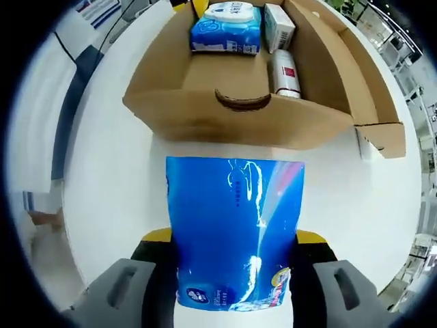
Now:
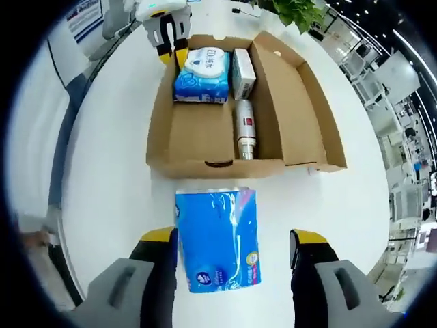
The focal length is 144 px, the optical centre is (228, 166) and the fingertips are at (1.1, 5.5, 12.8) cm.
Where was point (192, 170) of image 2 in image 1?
[199, 122]
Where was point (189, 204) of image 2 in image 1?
[187, 172]
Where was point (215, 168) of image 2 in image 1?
[236, 114]
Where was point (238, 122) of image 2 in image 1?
[275, 74]
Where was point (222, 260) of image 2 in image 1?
[231, 275]
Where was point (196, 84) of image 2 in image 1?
[219, 28]
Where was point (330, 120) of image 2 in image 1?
[384, 92]
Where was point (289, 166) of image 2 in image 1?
[360, 128]
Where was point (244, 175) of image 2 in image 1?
[284, 140]
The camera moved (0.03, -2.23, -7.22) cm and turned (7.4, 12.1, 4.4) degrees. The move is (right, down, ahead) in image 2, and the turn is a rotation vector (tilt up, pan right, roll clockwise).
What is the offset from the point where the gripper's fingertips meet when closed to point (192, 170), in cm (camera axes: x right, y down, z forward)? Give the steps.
In image 1: (199, 122)
Lens distortion: small
Corrected for the turn = (199, 122) rotated by (-7.4, -12.1, -4.4) degrees = (164, 143)
Shift in x = 164 - 192 = -28 px
Pixels from centre = 164 - 228 = -64 px
Depth = (focal length * move right - pixels from centre * move ahead) / shift = (144 * 0.03 - (-64) * (-7.22)) / (-28) = (4.32 - 462.08) / (-28) = -457.76 / (-28) = 16.3 cm
Right of the camera = (x - centre x) * depth / focal length = (192 - 228) * 16.3 / 144 = -4.1 cm
Down from the camera = (y - centre y) * depth / focal length = (170 - 166) * 16.3 / 144 = 0.5 cm
Offset = (right, down, depth) - fingertips = (-4.1, 0.5, 16.3) - (1.1, 5.5, 12.8) = (-5.2, -5.0, 3.5) cm
Would the fingertips close on that exact spot? no
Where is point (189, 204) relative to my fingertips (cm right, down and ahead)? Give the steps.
In image 1: (187, 172)
Lens distortion: small
Corrected for the turn = (187, 172) rotated by (-7.4, -12.1, -4.4) degrees = (152, 197)
Shift in x = 152 - 189 = -37 px
Pixels from centre = 152 - 228 = -76 px
Depth = (focal length * move right - pixels from centre * move ahead) / shift = (144 * 0.03 - (-76) * (-7.22)) / (-37) = (4.32 - 548.72) / (-37) = -544.4 / (-37) = 14.7 cm
Right of the camera ~ -4.2 cm
Down from the camera ~ 4.1 cm
Offset = (right, down, depth) - fingertips = (-4.2, 4.1, 14.7) - (1.1, 5.5, 12.8) = (-5.3, -1.4, 1.9) cm
Would the fingertips close on that exact spot? no
